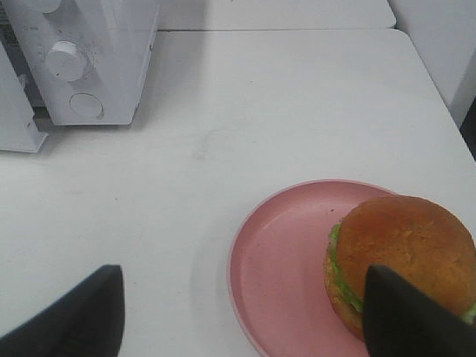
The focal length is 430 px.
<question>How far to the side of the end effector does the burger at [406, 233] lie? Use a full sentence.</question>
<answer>The left-right offset of the burger at [406, 233] with respect to the end effector is 11.5 cm right.</answer>
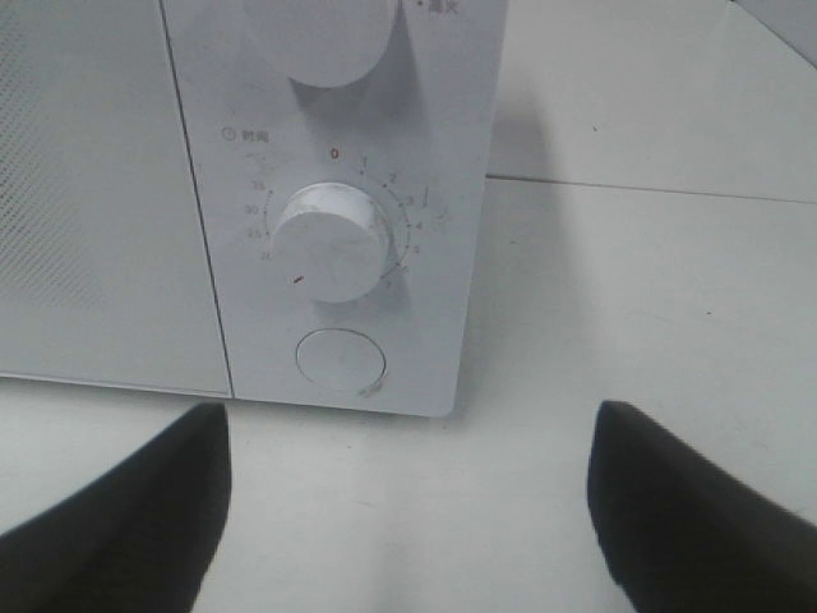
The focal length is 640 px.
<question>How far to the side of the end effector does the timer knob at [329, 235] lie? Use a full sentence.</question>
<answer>The left-right offset of the timer knob at [329, 235] with respect to the end effector is 2.3 cm left.</answer>
